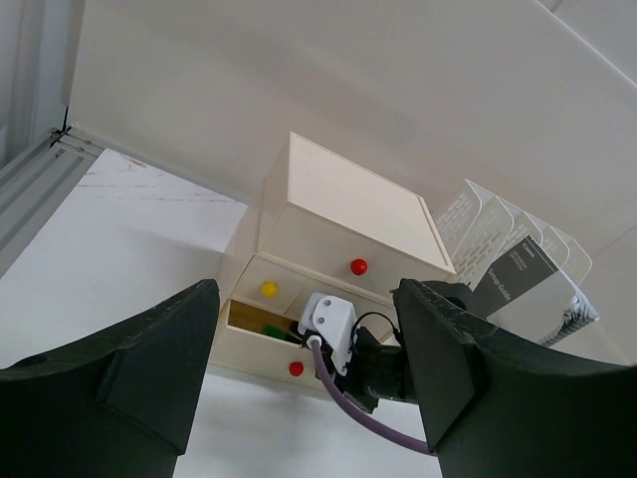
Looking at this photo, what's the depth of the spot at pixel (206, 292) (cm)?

13.7 cm

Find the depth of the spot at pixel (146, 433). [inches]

3.6 in

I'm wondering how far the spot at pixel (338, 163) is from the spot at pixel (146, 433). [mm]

465 mm

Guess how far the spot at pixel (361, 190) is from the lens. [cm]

50.0 cm

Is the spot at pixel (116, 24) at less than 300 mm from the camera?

no

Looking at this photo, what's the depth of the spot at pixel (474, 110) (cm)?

70.6 cm

